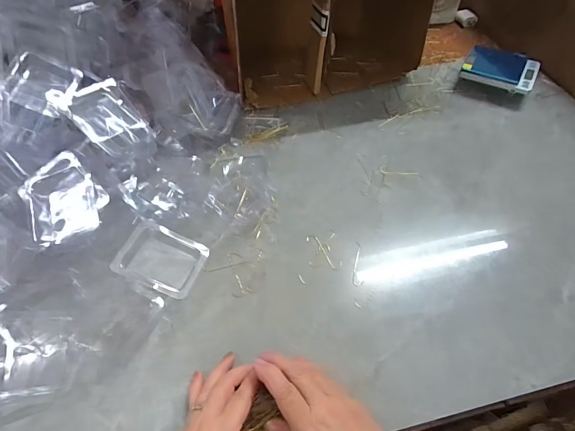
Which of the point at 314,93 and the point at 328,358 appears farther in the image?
the point at 314,93

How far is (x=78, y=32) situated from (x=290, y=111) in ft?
1.146

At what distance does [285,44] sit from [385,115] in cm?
30.3

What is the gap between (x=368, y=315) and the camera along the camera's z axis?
391mm

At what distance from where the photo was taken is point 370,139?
59.0 cm

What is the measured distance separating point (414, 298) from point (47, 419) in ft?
1.351

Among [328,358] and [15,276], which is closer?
[328,358]

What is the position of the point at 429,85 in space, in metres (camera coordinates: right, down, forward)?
(0.285, -0.258, 0.685)

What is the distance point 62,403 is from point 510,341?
0.483 meters

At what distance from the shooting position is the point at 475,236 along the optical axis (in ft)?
1.473

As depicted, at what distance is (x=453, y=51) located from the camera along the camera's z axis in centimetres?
81.5

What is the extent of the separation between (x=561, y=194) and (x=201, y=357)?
559mm

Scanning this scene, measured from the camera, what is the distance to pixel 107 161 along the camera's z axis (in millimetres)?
470

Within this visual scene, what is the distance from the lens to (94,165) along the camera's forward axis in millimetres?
456

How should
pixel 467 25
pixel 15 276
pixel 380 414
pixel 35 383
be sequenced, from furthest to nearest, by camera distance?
pixel 467 25, pixel 15 276, pixel 35 383, pixel 380 414

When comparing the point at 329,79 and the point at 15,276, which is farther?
the point at 329,79

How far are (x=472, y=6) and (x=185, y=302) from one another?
3.322 ft

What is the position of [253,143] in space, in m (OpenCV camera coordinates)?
(-0.055, -0.118, 0.573)

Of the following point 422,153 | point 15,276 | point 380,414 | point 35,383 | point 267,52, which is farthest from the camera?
point 267,52

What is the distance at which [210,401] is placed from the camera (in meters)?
0.306

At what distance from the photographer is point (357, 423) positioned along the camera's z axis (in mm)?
290

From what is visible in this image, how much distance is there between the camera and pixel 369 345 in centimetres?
36.8

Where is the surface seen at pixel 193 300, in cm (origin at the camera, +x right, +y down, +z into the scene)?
(-11.3, 10.3, 41.1)
